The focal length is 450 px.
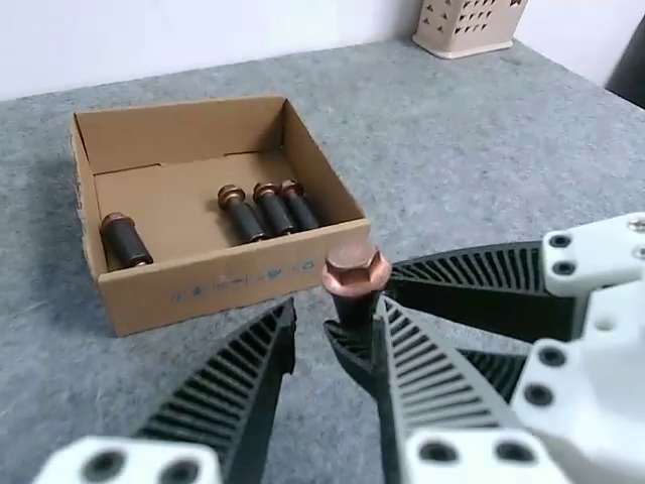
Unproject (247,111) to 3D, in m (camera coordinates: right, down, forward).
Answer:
(-0.058, -0.100, 0.350)

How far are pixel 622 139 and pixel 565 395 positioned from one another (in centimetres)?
49.2

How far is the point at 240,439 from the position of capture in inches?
3.24

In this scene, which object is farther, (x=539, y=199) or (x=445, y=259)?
(x=539, y=199)

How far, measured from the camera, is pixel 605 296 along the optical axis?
103 mm

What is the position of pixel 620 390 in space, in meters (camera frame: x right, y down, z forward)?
(0.056, 0.028, 0.086)

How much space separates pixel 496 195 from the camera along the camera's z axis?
1.271 ft

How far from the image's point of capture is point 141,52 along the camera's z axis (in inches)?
17.24

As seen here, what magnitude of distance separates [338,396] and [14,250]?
22.1cm

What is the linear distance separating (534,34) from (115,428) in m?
0.843

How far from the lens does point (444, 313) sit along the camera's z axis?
5.77 inches

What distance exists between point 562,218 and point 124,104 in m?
0.395

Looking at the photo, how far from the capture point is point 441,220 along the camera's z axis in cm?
35.7

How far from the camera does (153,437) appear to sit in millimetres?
82

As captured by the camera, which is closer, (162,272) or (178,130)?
(162,272)

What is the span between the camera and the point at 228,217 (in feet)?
1.077

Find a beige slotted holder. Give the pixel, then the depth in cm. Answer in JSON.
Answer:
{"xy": [469, 24], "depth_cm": 57.5}

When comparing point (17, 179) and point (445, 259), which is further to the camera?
point (17, 179)

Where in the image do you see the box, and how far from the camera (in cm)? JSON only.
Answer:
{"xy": [223, 283], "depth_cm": 25.7}
